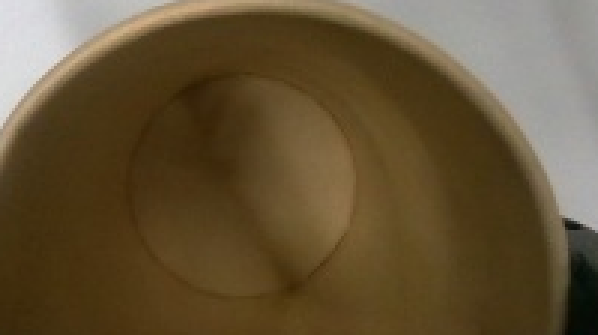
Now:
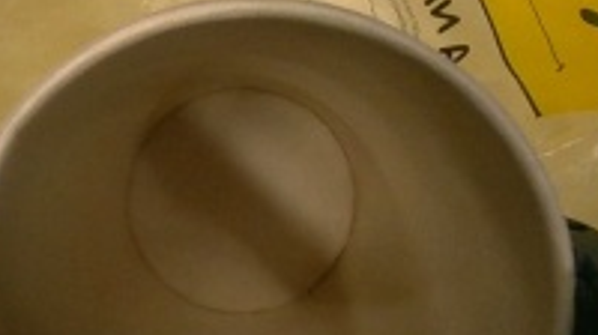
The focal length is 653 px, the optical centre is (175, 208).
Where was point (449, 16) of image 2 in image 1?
out of view
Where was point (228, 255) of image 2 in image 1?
moved
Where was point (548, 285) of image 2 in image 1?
on the gripper
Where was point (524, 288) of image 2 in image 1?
on the gripper
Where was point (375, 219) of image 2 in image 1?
moved
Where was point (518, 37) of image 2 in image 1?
out of view
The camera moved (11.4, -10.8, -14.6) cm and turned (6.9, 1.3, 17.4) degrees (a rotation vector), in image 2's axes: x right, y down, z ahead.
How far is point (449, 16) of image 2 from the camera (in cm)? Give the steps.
Match in image 1: out of view, so can't triangulate
Depth by eye ~ 24.7 cm
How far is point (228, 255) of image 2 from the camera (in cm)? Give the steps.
Match in image 1: it moved, so can't triangulate
Depth by eye ~ 15.7 cm
